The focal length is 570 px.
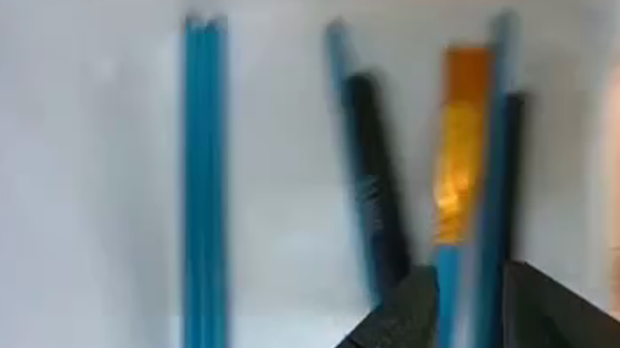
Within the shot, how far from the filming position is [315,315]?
0.185 m

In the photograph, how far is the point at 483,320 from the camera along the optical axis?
16.5 cm

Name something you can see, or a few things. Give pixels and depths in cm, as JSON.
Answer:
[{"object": "white bin", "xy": [25, 129], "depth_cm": 17.1}, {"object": "teal brush", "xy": [490, 218], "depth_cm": 16.2}]

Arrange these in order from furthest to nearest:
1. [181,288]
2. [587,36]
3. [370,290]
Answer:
[181,288]
[370,290]
[587,36]

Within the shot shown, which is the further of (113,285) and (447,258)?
(113,285)

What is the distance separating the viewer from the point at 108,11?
0.195 m

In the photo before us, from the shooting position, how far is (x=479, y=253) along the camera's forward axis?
16.4 cm

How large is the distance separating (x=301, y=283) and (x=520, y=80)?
0.303 ft

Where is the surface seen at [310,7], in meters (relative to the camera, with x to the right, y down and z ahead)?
(0.001, -0.050, 0.176)

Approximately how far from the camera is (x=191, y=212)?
19.4 centimetres

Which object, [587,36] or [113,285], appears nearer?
[587,36]

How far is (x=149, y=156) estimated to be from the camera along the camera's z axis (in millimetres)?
198

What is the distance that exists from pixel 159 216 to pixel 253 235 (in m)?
0.033

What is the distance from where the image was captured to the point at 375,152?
0.171 m

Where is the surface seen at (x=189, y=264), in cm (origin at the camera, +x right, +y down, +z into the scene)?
(-3.8, 2.9, 19.5)

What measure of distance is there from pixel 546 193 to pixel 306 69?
81mm

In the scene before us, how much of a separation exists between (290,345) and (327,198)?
50mm

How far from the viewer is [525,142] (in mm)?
159
